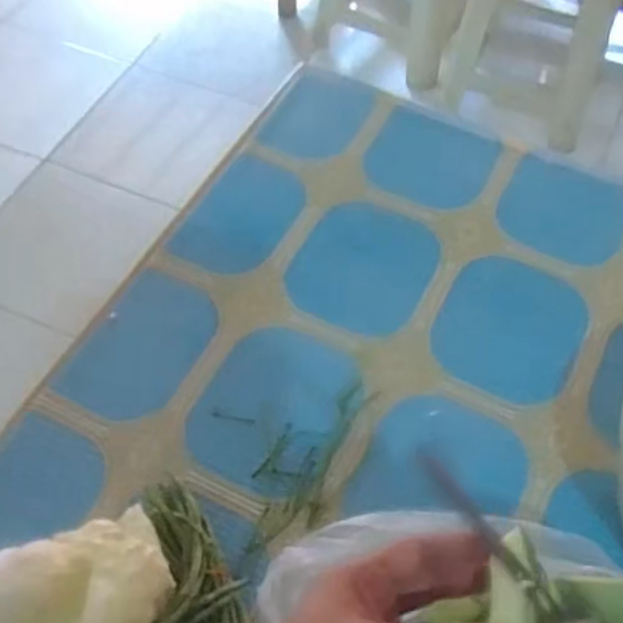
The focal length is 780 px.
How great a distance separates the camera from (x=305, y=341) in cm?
71.8

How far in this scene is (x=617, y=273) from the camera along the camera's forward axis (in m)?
0.789

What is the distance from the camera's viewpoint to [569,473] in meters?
0.641

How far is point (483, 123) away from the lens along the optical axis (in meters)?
2.096

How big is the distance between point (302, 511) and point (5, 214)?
1.351m

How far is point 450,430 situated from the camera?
67.4 centimetres

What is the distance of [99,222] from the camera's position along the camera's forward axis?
171.6cm

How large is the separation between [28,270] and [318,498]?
1.268 meters

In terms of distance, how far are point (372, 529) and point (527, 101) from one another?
1733 mm

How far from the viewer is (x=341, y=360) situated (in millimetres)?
708

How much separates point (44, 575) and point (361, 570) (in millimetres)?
281

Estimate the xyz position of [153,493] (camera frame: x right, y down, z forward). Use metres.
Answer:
(-0.124, 0.144, 0.603)

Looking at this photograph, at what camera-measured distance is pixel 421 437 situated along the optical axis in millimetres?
670

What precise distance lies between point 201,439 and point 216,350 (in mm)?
93

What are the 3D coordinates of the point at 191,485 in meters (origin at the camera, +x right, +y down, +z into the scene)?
(-0.097, 0.142, 0.619)

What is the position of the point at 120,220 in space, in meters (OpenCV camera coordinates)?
(-0.413, -0.189, 1.728)

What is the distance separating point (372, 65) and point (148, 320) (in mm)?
1665

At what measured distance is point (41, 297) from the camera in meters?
1.699

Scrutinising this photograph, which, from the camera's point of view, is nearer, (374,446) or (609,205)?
(374,446)
